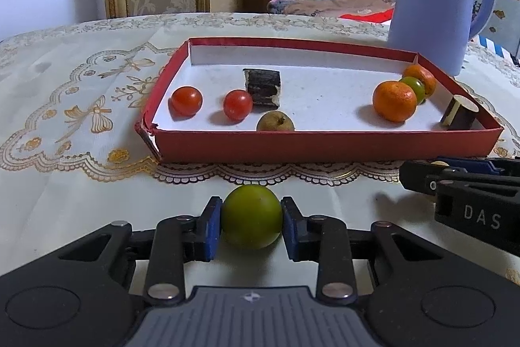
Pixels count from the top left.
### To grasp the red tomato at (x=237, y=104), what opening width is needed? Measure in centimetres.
approx. 2.7 centimetres

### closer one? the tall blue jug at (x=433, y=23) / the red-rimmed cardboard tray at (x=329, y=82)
the red-rimmed cardboard tray

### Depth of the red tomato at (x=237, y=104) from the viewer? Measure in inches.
approx. 9.9 inches

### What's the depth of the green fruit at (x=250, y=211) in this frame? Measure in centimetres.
approx. 13.5 centimetres

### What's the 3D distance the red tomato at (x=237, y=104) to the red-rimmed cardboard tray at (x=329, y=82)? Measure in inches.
approx. 5.4 inches

